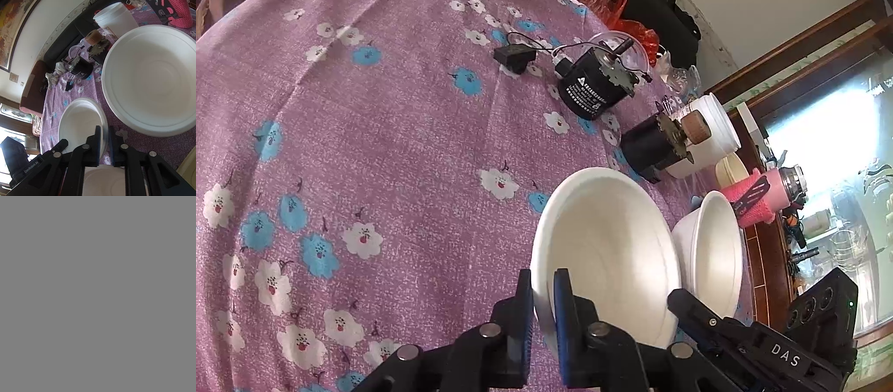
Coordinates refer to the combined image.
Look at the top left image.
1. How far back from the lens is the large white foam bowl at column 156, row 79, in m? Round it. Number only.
0.13
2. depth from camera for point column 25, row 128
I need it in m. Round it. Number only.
2.21
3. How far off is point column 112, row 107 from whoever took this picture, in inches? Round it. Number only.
4
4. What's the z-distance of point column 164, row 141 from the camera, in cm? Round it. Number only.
9
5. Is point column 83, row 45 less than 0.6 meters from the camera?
Yep.
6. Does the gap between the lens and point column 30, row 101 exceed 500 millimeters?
Yep.
